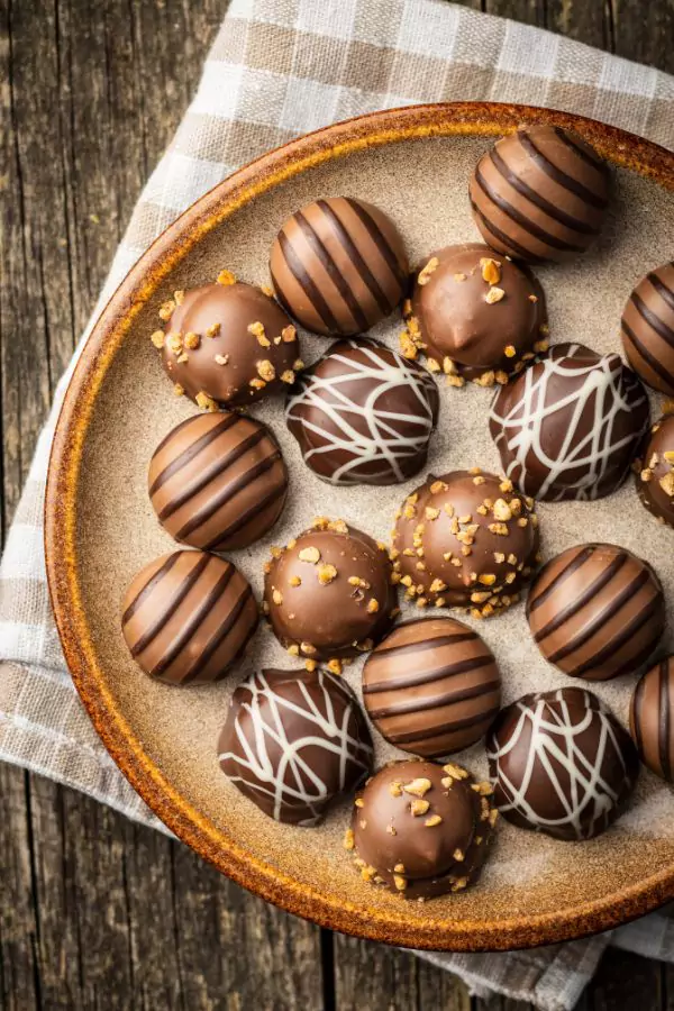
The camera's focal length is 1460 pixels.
- Please tell me the depth of the chocolate bonbon at (294, 743) as seen from the camera.
(1) 20.0 cm
(2) 29.2 cm
(3) 42.8 cm
(4) 13.6 cm
- 2
- How far into the scene is the nut-topped truffle at (329, 593), counting from the camera?
(1) 12.7 cm
(2) 28.9 cm
(3) 19.1 cm
(4) 43.6 cm
- 2
- distance camera the chocolate truffle at (570, 425)
(1) 172.5 cm
(2) 28.9 cm
(3) 52.4 cm
(4) 95.1 cm
- 2
